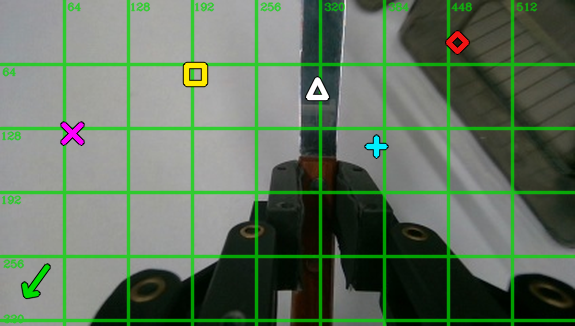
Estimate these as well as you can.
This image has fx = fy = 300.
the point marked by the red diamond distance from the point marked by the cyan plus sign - 0.062 m
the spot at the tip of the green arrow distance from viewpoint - 0.142 m
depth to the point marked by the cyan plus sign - 0.159 m
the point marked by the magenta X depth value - 0.167 m
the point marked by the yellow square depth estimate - 0.176 m
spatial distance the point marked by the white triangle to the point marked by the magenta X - 0.155 m
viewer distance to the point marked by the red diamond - 0.141 m
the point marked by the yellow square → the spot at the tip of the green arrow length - 0.142 m
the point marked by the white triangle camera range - 0.084 m
